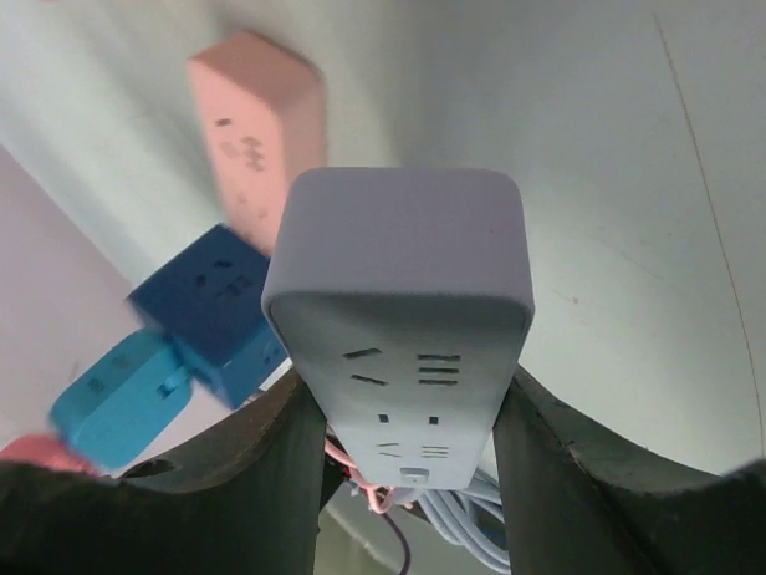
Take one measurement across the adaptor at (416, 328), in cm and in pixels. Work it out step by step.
Real size ≈ 4.2 cm
Opposite edges: (273, 326), (527, 330)
Size in pixels = sqrt((527 - 273)^2 + (330 - 326)^2) = 254 px
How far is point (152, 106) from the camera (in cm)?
28.8
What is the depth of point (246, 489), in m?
0.069
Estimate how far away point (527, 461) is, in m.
0.097
